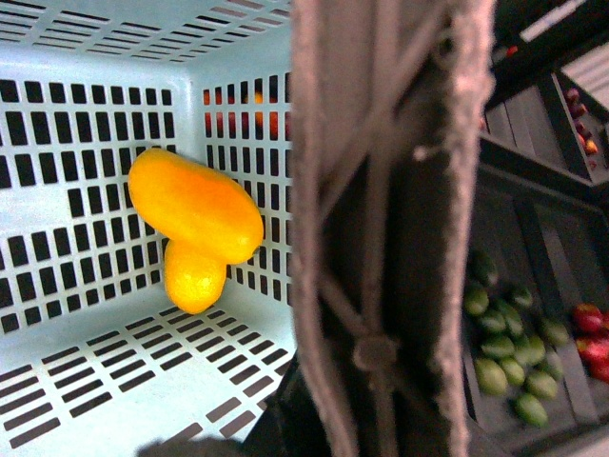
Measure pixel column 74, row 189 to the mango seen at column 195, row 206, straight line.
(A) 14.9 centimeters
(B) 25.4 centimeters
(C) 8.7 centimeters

C

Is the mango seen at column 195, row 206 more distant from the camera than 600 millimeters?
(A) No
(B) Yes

A

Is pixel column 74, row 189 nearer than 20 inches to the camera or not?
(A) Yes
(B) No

A

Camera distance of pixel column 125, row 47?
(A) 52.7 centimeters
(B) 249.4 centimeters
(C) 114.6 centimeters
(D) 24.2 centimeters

D

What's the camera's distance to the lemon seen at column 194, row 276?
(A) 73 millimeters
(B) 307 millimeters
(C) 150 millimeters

B

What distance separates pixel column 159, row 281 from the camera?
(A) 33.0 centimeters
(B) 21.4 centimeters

A

